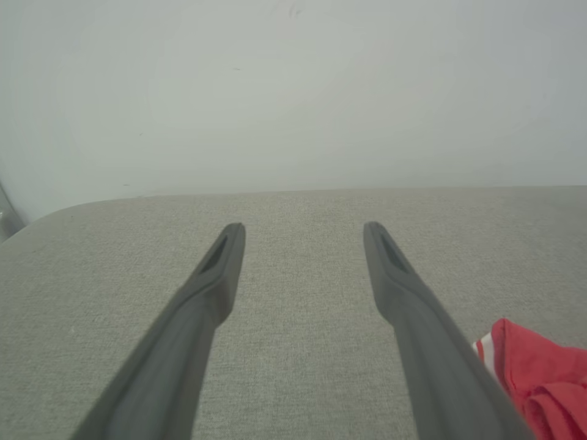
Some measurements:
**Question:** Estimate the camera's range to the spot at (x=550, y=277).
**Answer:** approx. 26.5 cm

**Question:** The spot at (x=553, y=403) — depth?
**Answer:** approx. 15.6 cm

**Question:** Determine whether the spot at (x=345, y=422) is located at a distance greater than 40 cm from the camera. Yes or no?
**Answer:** no

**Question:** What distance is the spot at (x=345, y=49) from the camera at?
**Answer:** approx. 52.5 cm

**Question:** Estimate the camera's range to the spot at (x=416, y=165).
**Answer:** approx. 64.2 cm

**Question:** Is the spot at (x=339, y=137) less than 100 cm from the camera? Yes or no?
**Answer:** yes

